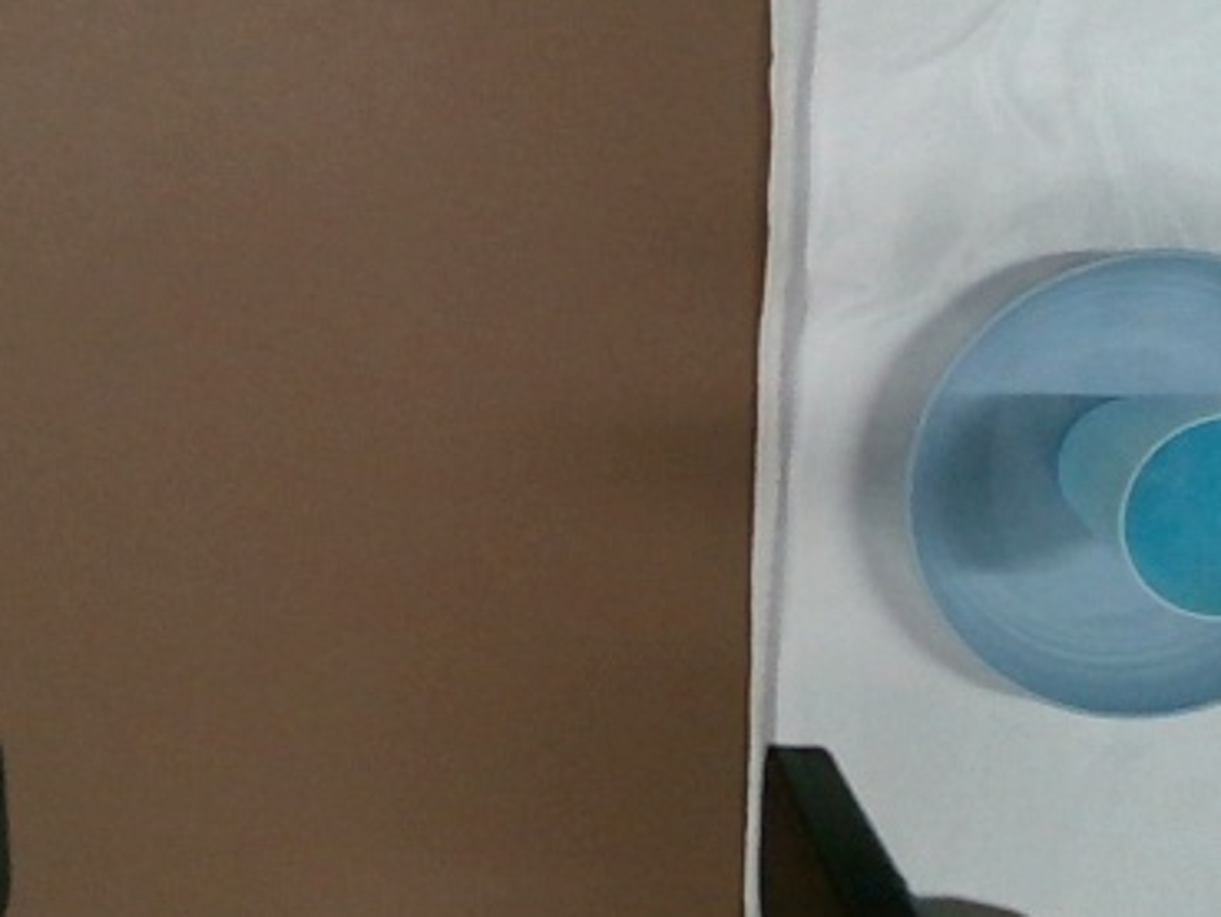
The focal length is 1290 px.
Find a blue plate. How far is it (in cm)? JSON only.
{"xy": [1037, 594], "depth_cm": 54.3}
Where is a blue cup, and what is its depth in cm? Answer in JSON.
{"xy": [1206, 494], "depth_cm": 49.2}
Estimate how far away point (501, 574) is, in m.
0.56
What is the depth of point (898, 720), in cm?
56.2
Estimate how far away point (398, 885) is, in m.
0.59
